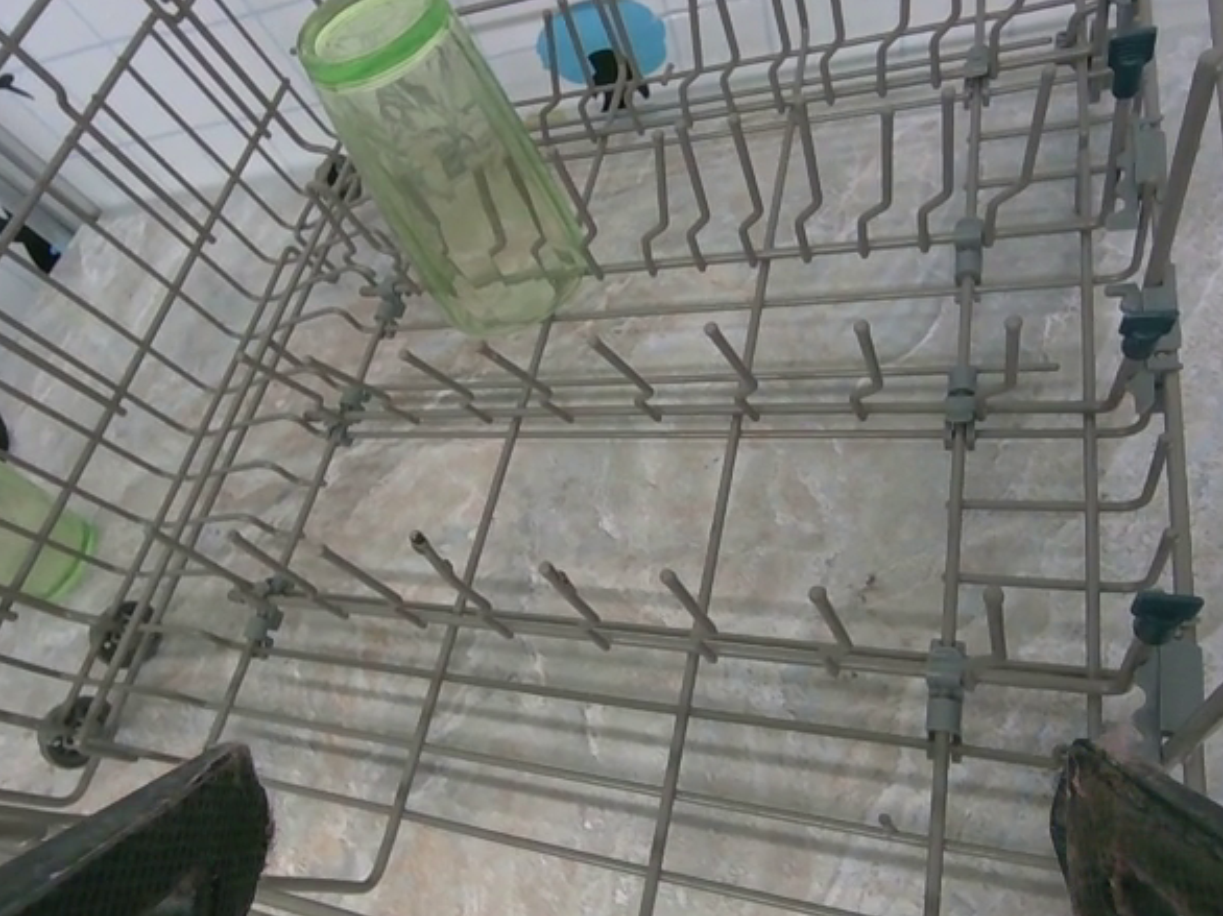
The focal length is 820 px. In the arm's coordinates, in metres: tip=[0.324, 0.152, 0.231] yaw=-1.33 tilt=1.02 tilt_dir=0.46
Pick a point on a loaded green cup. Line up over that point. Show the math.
Loaded green cup: at (456, 165)
Spot straight below the gripper: (880, 904)
Offset right in the image ≈ -0.113 m
Offset up in the image ≈ 0.260 m
Image right, in the arm's axes = (cos(yaw), sin(yaw)) = (cos(-1.33), sin(-1.33)) = (0.238, -0.971)
Image up, in the arm's axes = (-sin(yaw), cos(yaw)) = (0.971, 0.238)
Move = offset right × image right + offset up × image up = -0.113 × (0.238, -0.971) + 0.260 × (0.971, 0.238) = (0.226, 0.172) m
Target = tip + move = (0.324, 0.152) + (0.226, 0.172) = (0.550, 0.324) m
Distance to move = √(0.226² + 0.172²) = 0.284 m
Lined up to begin with (within 0.02 m)? 0.284 ≥ 0.02, so no
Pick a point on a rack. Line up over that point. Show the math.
Rack: at (946, 677)
Spot straight below the gripper: (880, 904)
Offset right in the image ≈ 0.034 m
Offset up in the image ≈ 0.063 m
Image right, in the arm's axes = (cos(yaw), sin(yaw)) = (cos(-1.33), sin(-1.33)) = (0.238, -0.971)
Image up, in the arm's axes = (-sin(yaw), cos(yaw)) = (0.971, 0.238)
Move = offset right × image right + offset up × image up = 0.034 × (0.238, -0.971) + 0.063 × (0.971, 0.238) = (0.069, -0.018) m
Target = tip + move = (0.324, 0.152) + (0.069, -0.018) = (0.393, 0.134) m
Distance to move = √(0.069² + (-0.018)²) = 0.071 m
Lined up to begin with (within 0.02 m)? 0.071 ≥ 0.02, so no
